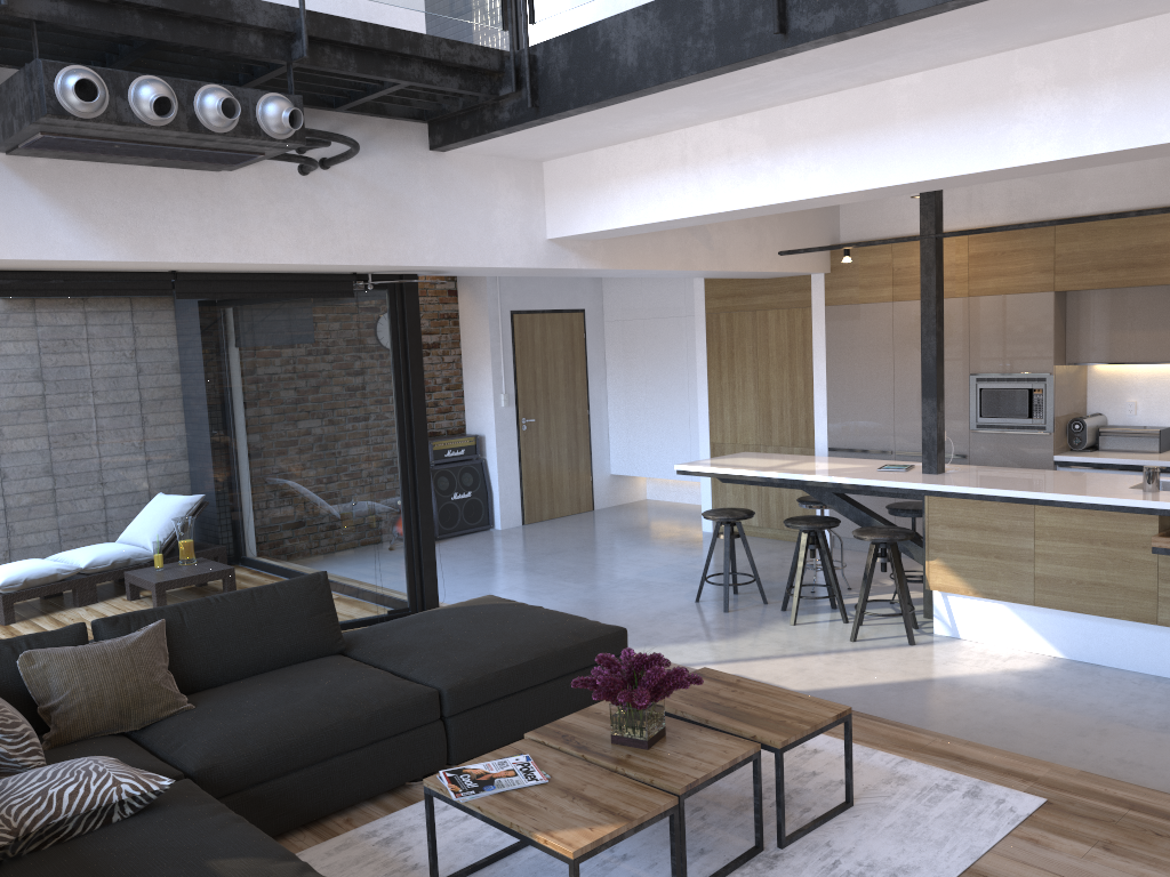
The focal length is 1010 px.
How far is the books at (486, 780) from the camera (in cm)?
298.3
